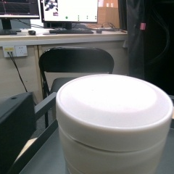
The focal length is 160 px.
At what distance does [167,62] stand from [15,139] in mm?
1522

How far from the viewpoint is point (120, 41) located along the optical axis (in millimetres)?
1737

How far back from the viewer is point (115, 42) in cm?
172.4

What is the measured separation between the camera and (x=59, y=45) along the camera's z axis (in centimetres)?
148.9

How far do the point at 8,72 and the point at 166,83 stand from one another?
140.8cm

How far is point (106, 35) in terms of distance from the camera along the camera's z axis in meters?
1.64

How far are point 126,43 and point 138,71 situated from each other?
410mm

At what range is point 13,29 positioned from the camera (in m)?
1.57

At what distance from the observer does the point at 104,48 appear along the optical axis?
1.71 m

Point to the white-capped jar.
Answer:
(114, 120)

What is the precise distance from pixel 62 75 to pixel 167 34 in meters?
1.02

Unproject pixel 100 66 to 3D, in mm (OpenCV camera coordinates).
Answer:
(88, -130, 1028)

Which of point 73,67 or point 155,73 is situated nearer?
point 73,67

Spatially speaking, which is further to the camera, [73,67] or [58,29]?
[58,29]

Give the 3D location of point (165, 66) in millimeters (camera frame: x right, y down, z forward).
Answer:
(715, -188, 1397)

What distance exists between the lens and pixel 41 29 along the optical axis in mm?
1683

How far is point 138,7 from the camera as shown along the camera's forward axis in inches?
53.12
